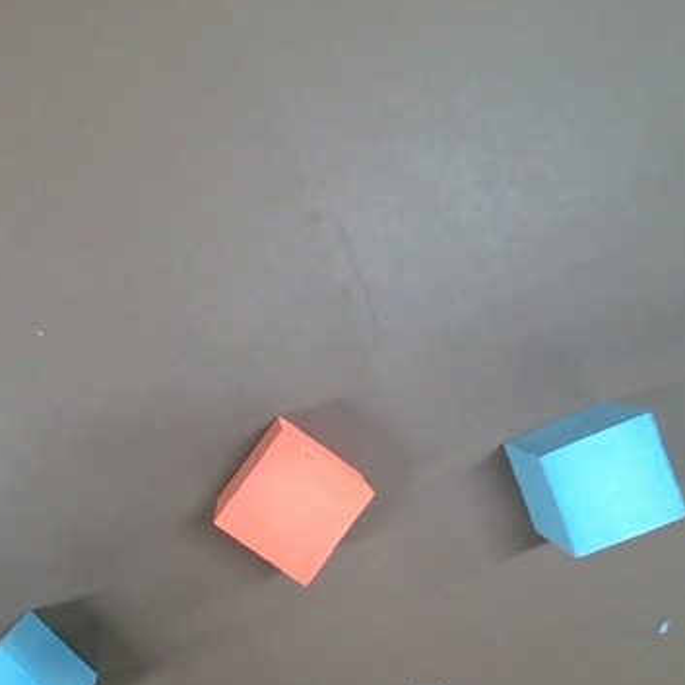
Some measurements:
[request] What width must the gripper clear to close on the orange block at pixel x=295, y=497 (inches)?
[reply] 2.4
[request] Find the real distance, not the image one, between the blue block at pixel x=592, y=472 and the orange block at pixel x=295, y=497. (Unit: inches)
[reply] 6.0
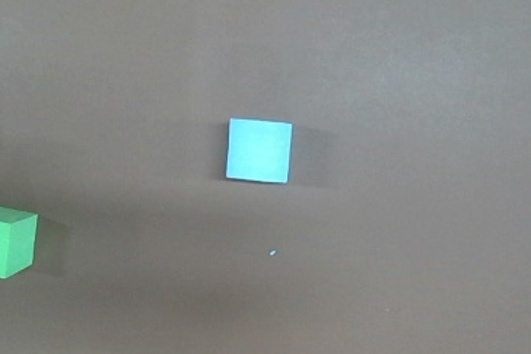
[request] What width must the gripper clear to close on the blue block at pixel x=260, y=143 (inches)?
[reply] 2.4
